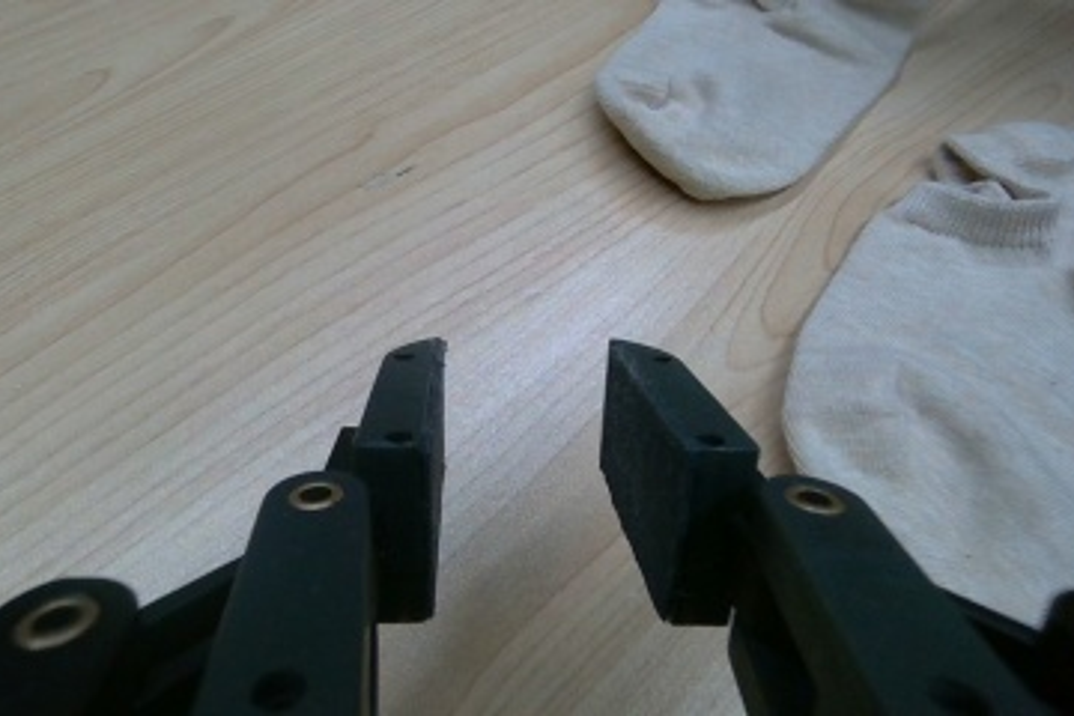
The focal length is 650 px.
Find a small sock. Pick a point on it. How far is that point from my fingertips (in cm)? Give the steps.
Where the fingertips would meet: pixel (517, 401), depth: about 11.4 cm
Small sock: pixel (741, 82), depth: about 21.8 cm
Ahead = object depth - fingertip depth = 21.8 - 11.4 = 10.4 cm
Right of the fingertips: about 8.5 cm
Down from the fingertips: about -10.1 cm
Total distance = sqrt(ahead^2 + right^2 + down^2) = sqrt(10.4^2 + 8.5^2 + (-10.1)^2) = 16.8 cm
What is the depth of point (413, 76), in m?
0.22
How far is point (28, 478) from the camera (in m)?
0.14
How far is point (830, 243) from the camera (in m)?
0.18
